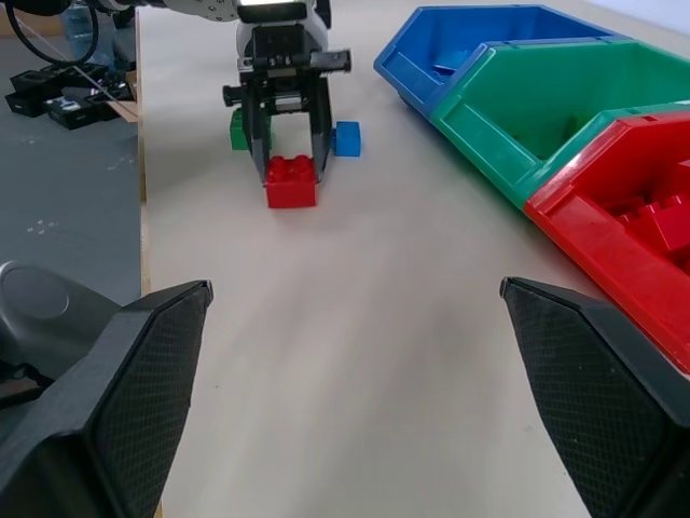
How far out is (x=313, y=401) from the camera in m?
0.178

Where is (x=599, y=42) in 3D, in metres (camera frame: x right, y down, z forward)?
(0.197, -0.161, 0.318)

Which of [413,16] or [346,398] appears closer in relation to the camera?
[346,398]

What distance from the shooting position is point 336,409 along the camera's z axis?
0.176 metres

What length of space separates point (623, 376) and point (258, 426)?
0.456ft

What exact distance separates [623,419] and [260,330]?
0.163m

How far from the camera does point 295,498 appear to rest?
15.0 centimetres

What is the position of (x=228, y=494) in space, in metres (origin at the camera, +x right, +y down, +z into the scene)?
(-0.039, 0.085, 0.149)

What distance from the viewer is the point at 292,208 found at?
27.8 centimetres

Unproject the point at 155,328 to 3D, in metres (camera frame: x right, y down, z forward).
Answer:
(-0.031, 0.012, 0.071)

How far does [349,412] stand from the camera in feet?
0.574

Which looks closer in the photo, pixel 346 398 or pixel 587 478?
pixel 587 478

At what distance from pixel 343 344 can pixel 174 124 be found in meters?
0.258

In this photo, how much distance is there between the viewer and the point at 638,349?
66 mm

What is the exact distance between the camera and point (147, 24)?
0.558 metres

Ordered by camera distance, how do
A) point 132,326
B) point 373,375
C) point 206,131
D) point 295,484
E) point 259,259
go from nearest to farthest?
point 132,326 < point 295,484 < point 373,375 < point 259,259 < point 206,131

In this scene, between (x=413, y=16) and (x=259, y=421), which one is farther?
(x=413, y=16)

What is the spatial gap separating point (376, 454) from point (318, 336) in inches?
2.41

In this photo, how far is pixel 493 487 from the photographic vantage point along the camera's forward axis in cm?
15.4

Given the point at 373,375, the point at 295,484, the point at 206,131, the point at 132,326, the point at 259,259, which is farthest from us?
the point at 206,131

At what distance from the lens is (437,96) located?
0.320m

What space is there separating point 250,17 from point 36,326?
1.016 feet

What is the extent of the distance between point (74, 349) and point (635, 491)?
1.416 feet
